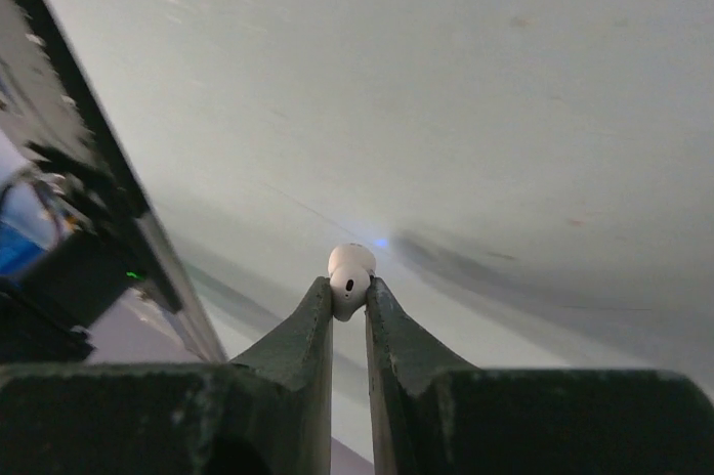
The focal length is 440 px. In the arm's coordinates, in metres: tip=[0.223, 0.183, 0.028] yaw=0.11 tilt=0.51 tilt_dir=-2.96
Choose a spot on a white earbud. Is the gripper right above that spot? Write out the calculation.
White earbud: pixel (350, 269)
Going straight down, the gripper lands at: (377, 240)
Offset right in the image ≈ 0.002 m
Offset up in the image ≈ 0.012 m (measured in the arm's xy plane; from this camera angle, the point appears below the landing spot)
Image right, in the arm's axes = (cos(yaw), sin(yaw)) = (cos(0.11), sin(0.11)) = (0.994, 0.110)
Image up, in the arm's axes = (-sin(yaw), cos(yaw)) = (-0.110, 0.994)
Move = offset right * image right + offset up * image up = 0.002 * (0.994, 0.110) + 0.012 * (-0.110, 0.994) = (0.001, 0.012) m
Target = tip + move = (0.223, 0.183) + (0.001, 0.012) = (0.224, 0.195) m
Distance to move = sqrt(0.001^2 + 0.012^2) = 0.012 m
Lined up (within 0.02 m)? 0.012 < 0.02, so yes
